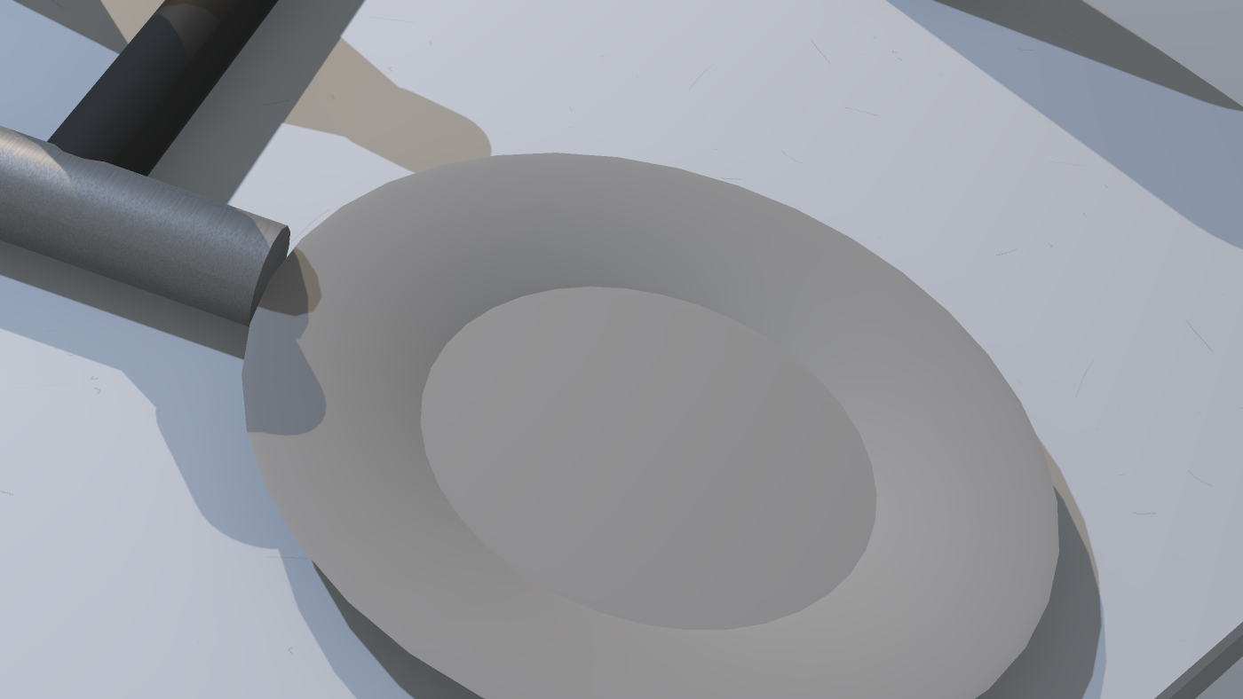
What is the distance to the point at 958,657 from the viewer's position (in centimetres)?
45.4

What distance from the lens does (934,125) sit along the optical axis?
0.642 metres

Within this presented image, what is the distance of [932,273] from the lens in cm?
58.3

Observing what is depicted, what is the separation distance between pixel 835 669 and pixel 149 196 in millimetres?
200

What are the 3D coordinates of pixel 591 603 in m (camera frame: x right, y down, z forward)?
(-0.007, 0.058, 0.451)

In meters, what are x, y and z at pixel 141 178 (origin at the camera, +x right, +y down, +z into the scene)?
(-0.119, -0.042, 0.488)

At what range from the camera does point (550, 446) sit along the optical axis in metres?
0.485

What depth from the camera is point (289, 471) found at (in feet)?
1.459

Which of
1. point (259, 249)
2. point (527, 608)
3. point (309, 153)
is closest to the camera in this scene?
point (527, 608)

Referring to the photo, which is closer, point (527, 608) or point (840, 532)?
point (527, 608)

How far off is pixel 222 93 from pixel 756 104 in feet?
0.553

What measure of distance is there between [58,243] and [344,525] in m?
0.109

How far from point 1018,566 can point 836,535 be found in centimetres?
4.5

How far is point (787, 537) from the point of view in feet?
1.583

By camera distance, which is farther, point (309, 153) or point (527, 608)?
point (309, 153)

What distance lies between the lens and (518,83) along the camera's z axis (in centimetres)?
60.2

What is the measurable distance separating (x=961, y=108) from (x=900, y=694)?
0.269 meters

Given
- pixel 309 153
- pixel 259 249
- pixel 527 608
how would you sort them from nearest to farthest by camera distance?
pixel 527 608 < pixel 259 249 < pixel 309 153

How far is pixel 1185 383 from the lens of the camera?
1.883 ft

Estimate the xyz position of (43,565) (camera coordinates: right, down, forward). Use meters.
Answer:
(-0.125, 0.047, 0.427)

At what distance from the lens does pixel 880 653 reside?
0.452m

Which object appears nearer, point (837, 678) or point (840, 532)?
point (837, 678)

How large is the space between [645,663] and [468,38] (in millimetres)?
249
